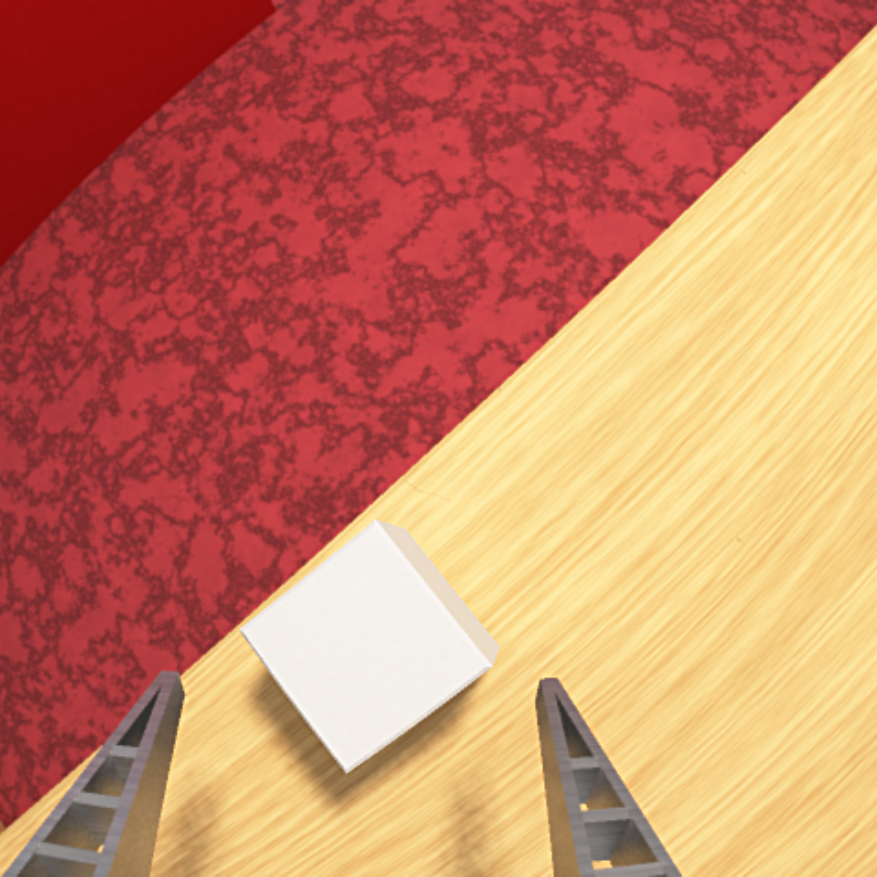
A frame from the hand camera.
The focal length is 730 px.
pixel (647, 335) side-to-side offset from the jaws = Right by 78 mm.
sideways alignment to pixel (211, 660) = Left by 47 mm.
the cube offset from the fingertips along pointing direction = 23 mm.
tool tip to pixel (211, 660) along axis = 54 mm.
